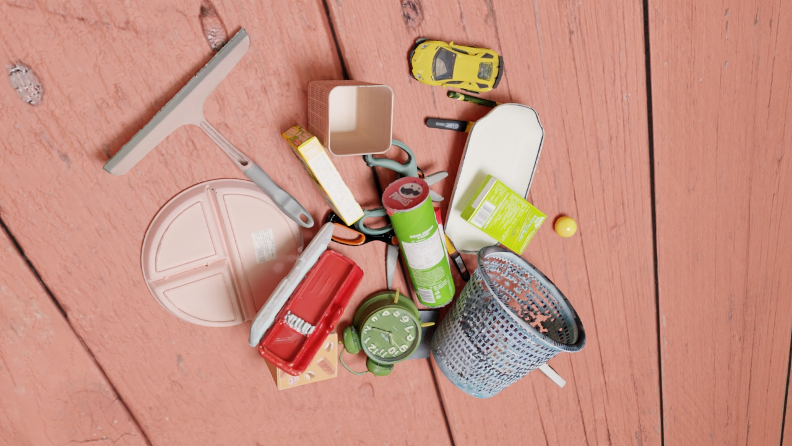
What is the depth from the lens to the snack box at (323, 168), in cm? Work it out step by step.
Edges: (292, 126), (357, 221)
True size across the view ≈ 16.3 cm
Size in pixels = sqrt((357 - 292)^2 + (221 - 126)^2) = 115 px
Focal length ≈ 570 px
Depth = focal length * true size / size in pixels = 570 * 16.3 / 115 = 80.8 cm
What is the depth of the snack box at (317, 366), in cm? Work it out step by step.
Edges: (272, 378), (339, 349)
True size across the view ≈ 11.3 cm
Size in pixels = sqrt((339 - 272)^2 + (378 - 349)^2) = 73 px
Depth = focal length * true size / size in pixels = 570 * 11.3 / 73 = 88.2 cm
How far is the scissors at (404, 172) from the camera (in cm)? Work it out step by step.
Edges: (366, 216), (446, 172)
True size across the view ≈ 14.0 cm
Size in pixels = sqrt((446 - 366)^2 + (216 - 172)^2) = 91 px
Depth = focal length * true size / size in pixels = 570 * 14.0 / 91 = 87.7 cm
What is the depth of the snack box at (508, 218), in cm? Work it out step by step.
Edges: (473, 194), (534, 236)
True size across the view ≈ 12.4 cm
Size in pixels = sqrt((534 - 473)^2 + (236 - 194)^2) = 74 px
Depth = focal length * true size / size in pixels = 570 * 12.4 / 74 = 95.5 cm
